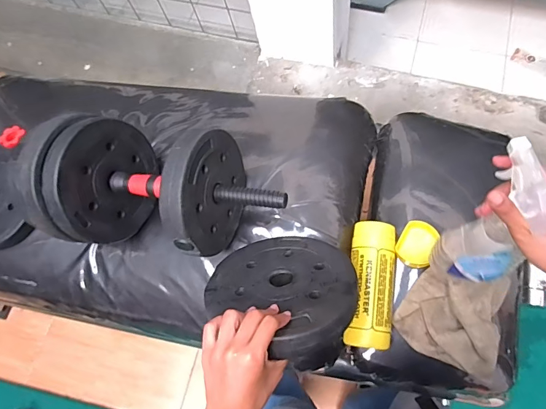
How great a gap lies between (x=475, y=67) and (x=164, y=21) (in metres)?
1.347

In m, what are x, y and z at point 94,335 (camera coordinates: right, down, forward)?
(-0.553, 0.407, 1.277)

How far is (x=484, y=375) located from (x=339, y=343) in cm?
20.0

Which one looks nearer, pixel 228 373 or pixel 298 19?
pixel 228 373

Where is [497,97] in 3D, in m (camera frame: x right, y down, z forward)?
(0.781, -0.372, 1.296)

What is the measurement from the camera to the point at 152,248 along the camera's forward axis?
63.7 centimetres

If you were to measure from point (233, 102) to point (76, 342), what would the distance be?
0.940 m

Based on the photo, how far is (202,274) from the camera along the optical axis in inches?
24.49

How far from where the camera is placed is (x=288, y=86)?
1397 mm

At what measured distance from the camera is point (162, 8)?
5.157 feet

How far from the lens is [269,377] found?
1.360ft

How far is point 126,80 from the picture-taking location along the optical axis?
5.105ft

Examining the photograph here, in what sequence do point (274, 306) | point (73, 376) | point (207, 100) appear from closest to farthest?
point (274, 306)
point (207, 100)
point (73, 376)

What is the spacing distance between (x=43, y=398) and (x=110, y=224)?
3.110ft

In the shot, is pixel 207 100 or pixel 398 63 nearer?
pixel 207 100

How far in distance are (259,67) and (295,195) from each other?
740 millimetres

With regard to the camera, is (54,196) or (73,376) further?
(73,376)

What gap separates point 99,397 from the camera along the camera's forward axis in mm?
1238

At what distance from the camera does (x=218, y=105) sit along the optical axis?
81.2 cm

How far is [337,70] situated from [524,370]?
3.697 ft

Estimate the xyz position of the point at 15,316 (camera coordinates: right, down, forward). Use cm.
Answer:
(-81.5, 35.6, 132.0)

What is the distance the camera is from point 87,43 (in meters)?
1.620

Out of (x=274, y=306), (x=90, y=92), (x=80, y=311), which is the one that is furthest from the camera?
(x=90, y=92)
